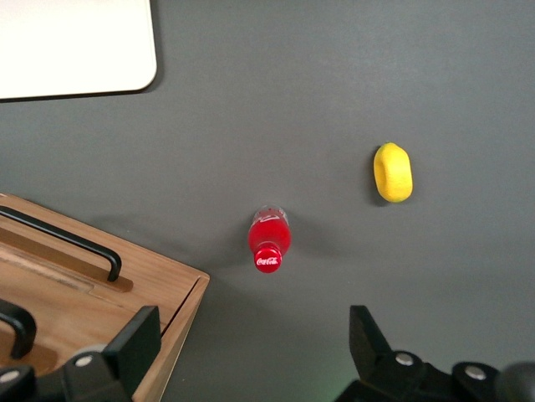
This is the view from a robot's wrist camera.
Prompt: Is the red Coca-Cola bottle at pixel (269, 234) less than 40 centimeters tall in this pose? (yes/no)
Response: Yes.

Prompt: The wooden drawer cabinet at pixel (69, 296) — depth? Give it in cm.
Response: Approximately 32.2 centimeters.

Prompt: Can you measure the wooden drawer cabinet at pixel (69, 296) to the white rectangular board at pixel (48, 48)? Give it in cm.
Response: Approximately 35.9 centimeters.

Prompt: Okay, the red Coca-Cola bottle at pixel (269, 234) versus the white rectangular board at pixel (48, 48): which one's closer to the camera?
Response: The red Coca-Cola bottle.

